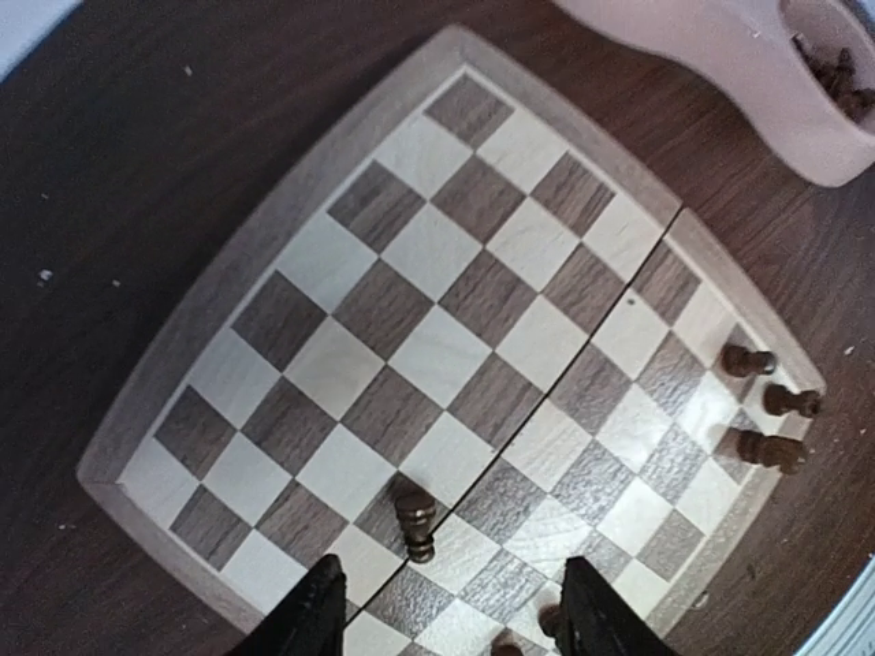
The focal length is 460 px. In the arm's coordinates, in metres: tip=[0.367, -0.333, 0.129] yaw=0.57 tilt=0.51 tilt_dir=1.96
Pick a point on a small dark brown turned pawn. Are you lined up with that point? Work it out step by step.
Small dark brown turned pawn: at (414, 509)
Where the gripper would land: (432, 489)
Offset right in the image ≈ -0.008 m
Offset up in the image ≈ -0.008 m
Image right, in the arm's axes = (cos(yaw), sin(yaw)) = (cos(0.57), sin(0.57)) = (0.842, 0.540)
Image up, in the arm's axes = (-sin(yaw), cos(yaw)) = (-0.540, 0.842)
Move = offset right · image right + offset up · image up = -0.008 · (0.842, 0.540) + (-0.008) · (-0.540, 0.842) = (-0.002, -0.011) m
Target = tip + move = (0.367, -0.333) + (-0.002, -0.011) = (0.365, -0.344) m
Distance to move = √((-0.002)² + (-0.011)²) = 0.011 m
Lined up (within 0.02 m)? 0.011 < 0.02, so yes
